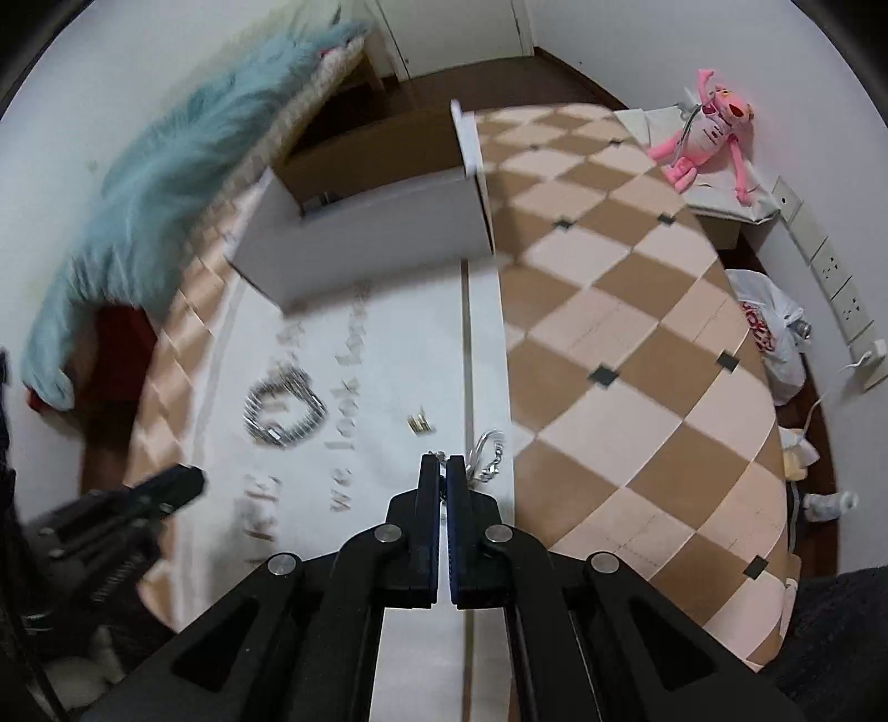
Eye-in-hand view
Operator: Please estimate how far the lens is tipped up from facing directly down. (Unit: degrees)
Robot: 30 degrees
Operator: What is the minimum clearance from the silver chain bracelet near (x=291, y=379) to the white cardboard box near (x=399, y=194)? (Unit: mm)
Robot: 52 mm
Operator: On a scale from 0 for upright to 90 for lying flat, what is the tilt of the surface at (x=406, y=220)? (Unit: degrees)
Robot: 1 degree
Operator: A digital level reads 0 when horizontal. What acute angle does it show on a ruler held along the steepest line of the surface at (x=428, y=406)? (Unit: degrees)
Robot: 0 degrees
